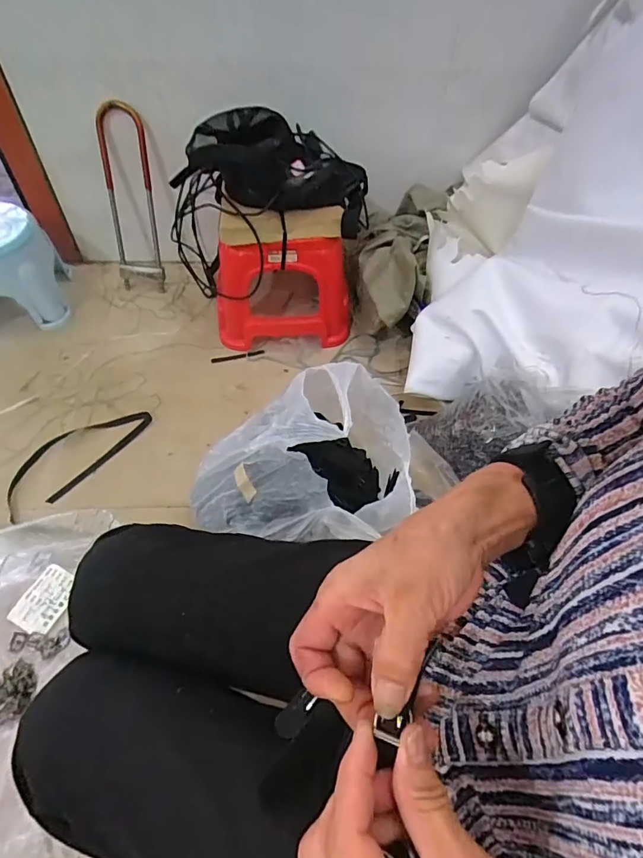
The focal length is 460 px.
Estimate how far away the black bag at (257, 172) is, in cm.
90.8
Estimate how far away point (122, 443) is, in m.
0.903
